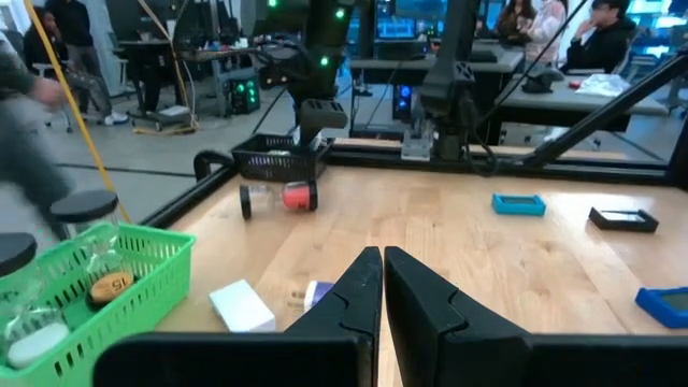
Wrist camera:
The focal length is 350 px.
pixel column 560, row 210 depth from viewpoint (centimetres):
47.9
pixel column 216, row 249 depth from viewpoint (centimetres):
39.8
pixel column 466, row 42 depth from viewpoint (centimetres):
55.6
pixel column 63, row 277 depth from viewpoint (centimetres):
30.1
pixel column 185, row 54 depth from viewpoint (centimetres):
355.3
